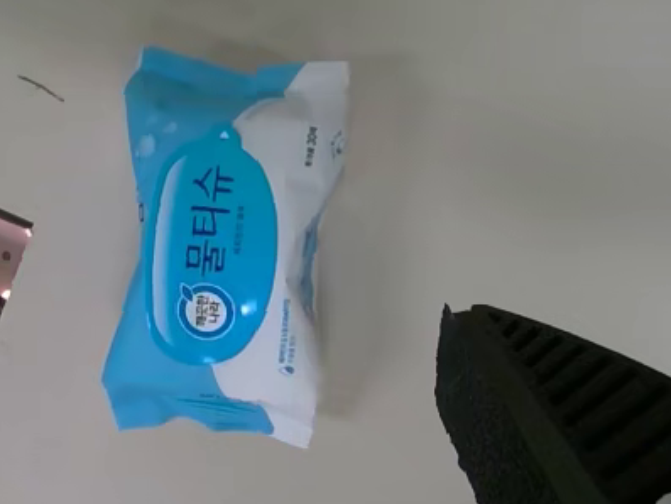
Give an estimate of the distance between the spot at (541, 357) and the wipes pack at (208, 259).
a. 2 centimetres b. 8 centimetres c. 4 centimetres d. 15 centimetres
d
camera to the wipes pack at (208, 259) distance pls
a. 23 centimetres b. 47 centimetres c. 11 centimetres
a
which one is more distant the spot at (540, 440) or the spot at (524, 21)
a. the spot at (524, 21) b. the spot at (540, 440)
a
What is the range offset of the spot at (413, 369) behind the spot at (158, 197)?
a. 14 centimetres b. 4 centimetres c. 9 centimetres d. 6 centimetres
d
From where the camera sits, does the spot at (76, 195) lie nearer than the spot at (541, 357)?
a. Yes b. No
b
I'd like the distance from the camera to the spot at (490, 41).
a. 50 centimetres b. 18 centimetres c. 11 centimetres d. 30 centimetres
d
